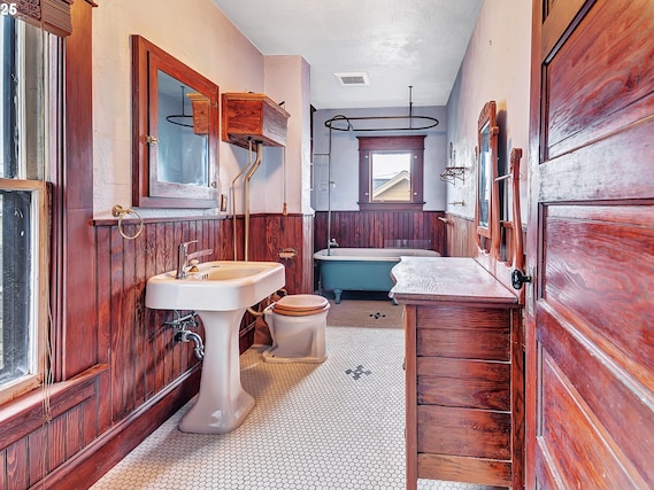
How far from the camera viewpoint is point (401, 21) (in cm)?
303

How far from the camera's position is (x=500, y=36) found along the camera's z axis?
2.23m

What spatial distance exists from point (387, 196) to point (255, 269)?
368 centimetres

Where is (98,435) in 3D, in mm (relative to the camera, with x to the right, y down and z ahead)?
(-946, 790, 1778)

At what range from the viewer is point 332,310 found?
476 centimetres

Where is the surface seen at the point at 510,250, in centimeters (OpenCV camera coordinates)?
(84, 3, 194)

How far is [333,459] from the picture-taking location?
1.87m

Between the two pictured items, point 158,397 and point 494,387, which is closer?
point 494,387

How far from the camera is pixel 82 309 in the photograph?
5.57 feet

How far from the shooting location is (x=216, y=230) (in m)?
2.90

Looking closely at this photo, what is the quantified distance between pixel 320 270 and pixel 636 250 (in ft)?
15.0

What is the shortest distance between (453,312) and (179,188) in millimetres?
1603

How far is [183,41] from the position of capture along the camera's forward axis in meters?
2.41

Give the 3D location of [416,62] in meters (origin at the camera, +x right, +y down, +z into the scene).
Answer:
(0.83, -1.68, 3.91)

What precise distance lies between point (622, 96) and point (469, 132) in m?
2.90

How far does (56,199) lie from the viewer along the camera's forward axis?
158cm

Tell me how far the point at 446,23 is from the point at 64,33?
8.24ft

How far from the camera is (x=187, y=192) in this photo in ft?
8.04

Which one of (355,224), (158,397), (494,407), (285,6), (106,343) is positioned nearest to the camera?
(494,407)

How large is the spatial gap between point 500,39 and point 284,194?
2120 millimetres

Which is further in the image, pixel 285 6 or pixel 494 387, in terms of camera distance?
pixel 285 6

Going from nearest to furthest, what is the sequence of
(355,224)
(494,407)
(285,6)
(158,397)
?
(494,407) → (158,397) → (285,6) → (355,224)

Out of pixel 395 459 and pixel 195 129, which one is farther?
pixel 195 129
